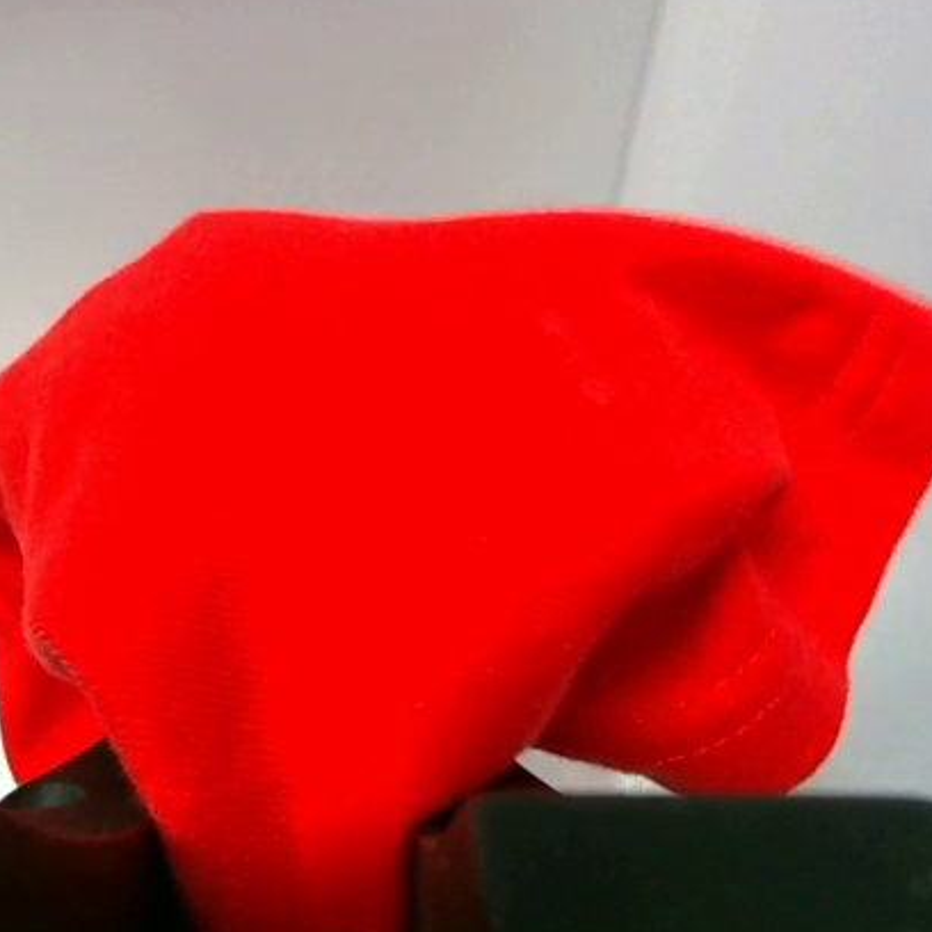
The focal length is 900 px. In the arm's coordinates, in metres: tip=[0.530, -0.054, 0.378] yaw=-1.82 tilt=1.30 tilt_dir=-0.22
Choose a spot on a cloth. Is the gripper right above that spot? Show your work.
Cloth: at (225, 496)
Going straight down, the gripper lands at: (321, 631)
Offset right in the picture ≈ 0.002 m
Offset up in the picture ≈ -0.010 m, after correcting for the viewing angle (in raw pixels, the point is above the landing spot)
Picture right, in the arm's axes = (cos(yaw), sin(yaw)) = (cos(-1.82), sin(-1.82)) = (-0.247, -0.969)
Picture up, in the arm's axes = (-sin(yaw), cos(yaw)) = (0.969, -0.247)
Move = offset right · picture right + offset up · picture up = 0.002 · (-0.247, -0.969) + (-0.010) · (0.969, -0.247) = (-0.010, 0.001) m
New position = tip + move = (0.530, -0.054) + (-0.010, 0.001) = (0.520, -0.053) m
Length of the move = √((-0.010)² + 0.001²) = 0.010 m
Lined up (within 0.02 m)? 0.010 < 0.02, so yes
